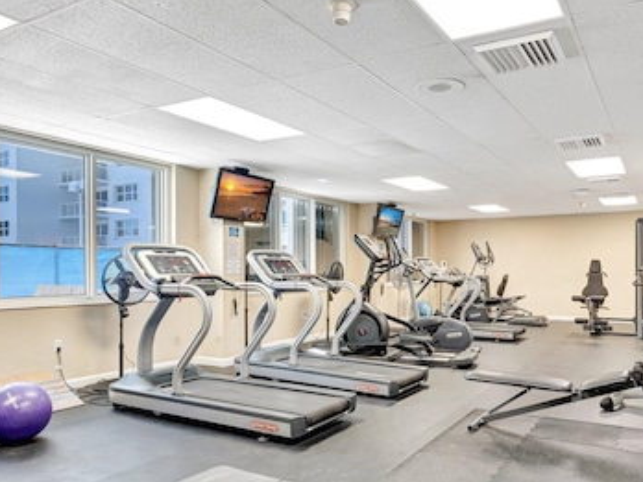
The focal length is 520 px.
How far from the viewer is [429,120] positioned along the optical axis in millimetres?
4447

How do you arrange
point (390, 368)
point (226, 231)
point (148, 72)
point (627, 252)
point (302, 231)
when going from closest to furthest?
1. point (148, 72)
2. point (390, 368)
3. point (226, 231)
4. point (302, 231)
5. point (627, 252)

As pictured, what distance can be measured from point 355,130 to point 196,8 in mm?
2296

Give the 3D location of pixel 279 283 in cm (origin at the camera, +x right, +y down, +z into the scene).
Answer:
(-37, 42, 503)

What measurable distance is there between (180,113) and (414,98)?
1928mm

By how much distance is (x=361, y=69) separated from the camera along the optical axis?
3.37m

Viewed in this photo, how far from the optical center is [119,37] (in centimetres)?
308

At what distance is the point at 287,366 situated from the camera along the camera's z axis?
535 cm

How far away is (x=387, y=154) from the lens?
225 inches

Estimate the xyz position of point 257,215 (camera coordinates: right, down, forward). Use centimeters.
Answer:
(-79, -32, 696)

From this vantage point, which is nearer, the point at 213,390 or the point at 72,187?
the point at 213,390

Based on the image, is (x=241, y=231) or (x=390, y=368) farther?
(x=241, y=231)

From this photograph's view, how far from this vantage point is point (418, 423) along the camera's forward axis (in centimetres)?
400

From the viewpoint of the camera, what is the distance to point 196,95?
4.00 meters

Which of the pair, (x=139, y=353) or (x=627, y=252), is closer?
(x=139, y=353)

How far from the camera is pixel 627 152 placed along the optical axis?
212 inches

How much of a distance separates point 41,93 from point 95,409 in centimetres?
262

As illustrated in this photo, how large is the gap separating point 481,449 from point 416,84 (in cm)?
253

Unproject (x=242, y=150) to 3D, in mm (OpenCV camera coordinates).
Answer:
(-793, -944, 5720)

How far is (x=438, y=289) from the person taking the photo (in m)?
12.5

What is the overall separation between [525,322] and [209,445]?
7675 millimetres

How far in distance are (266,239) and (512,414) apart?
16.3ft

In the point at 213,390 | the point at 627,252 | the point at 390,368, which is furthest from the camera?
the point at 627,252
